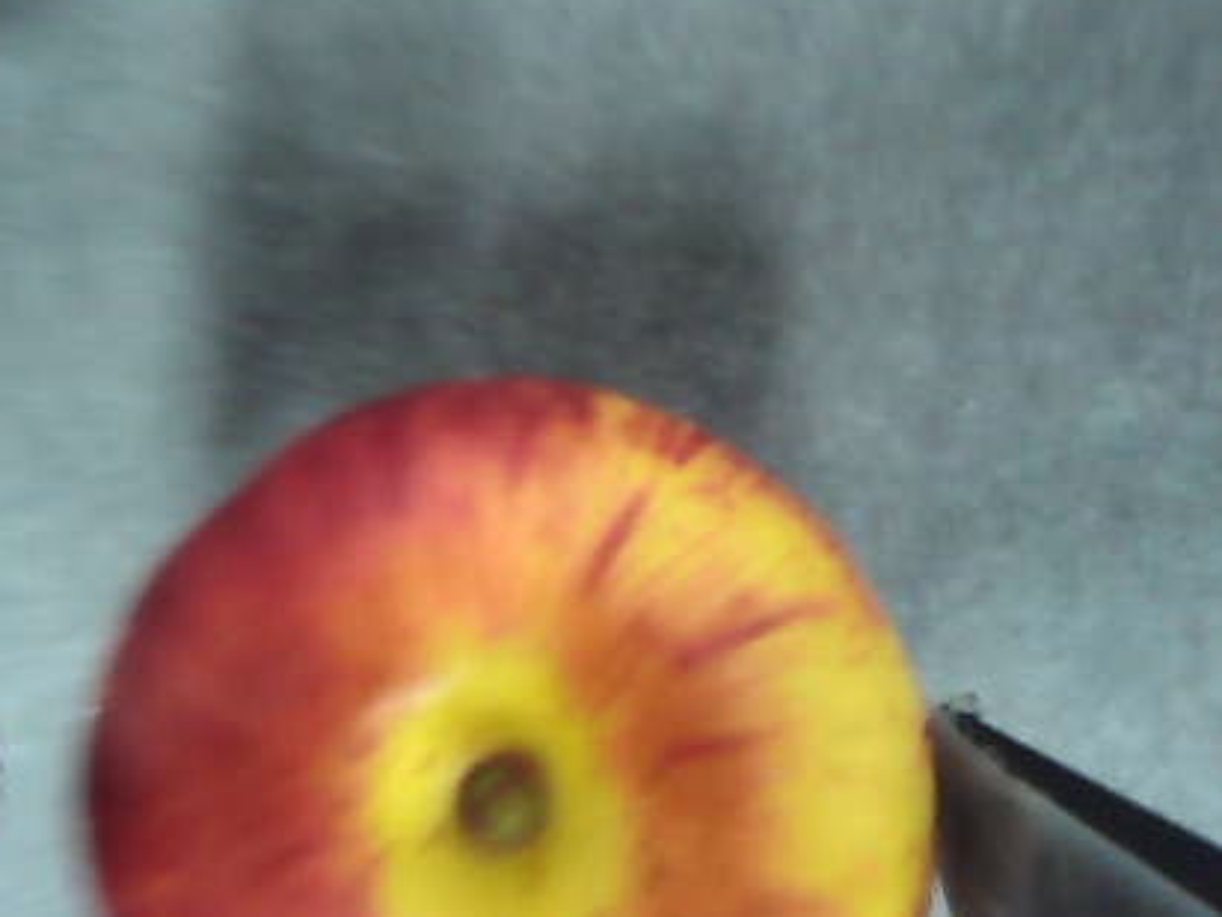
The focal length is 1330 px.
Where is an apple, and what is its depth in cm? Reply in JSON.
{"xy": [511, 811], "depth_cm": 10.8}
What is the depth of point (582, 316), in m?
0.159
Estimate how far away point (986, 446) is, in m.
0.155
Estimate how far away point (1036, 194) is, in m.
0.152
